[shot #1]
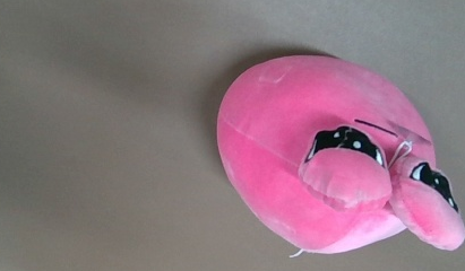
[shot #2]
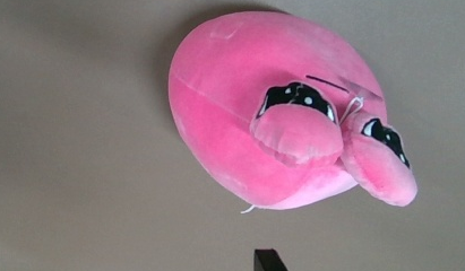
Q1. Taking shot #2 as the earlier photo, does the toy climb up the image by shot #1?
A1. no

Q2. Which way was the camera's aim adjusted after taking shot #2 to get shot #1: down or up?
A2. up

